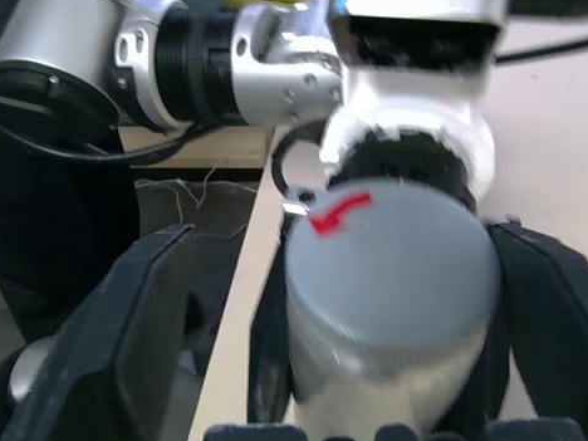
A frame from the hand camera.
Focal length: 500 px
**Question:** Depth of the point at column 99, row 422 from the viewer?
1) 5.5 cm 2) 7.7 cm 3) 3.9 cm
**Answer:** 2

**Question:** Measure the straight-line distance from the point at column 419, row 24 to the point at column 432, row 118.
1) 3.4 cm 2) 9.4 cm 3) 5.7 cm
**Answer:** 3

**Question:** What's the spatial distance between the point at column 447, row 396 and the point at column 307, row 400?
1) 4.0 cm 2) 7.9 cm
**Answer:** 1

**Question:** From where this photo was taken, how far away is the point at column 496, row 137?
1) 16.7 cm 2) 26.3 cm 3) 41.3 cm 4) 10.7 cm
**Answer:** 3

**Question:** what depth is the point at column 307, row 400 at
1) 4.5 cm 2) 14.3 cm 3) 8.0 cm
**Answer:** 2

